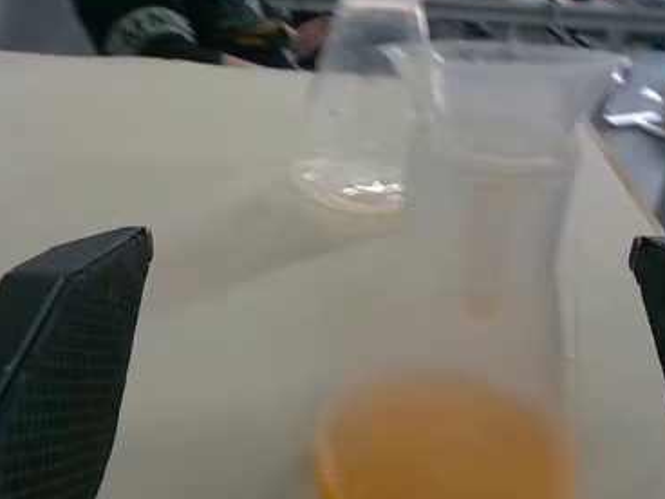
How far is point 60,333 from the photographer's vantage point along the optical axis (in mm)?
69

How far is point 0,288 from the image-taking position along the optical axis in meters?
0.073

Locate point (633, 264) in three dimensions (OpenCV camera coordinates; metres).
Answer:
(0.043, 0.002, 0.102)

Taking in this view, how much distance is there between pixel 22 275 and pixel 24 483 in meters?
0.022

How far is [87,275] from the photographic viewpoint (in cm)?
7.7

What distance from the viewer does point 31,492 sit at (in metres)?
0.064

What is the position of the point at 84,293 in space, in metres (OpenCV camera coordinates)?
(-0.026, 0.005, 0.076)

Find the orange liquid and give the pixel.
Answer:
(441, 470)

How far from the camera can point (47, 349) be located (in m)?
0.067

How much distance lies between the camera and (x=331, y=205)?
444 mm

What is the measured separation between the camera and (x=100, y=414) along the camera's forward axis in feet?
0.265

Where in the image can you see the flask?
(499, 228)

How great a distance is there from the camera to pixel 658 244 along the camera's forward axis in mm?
94
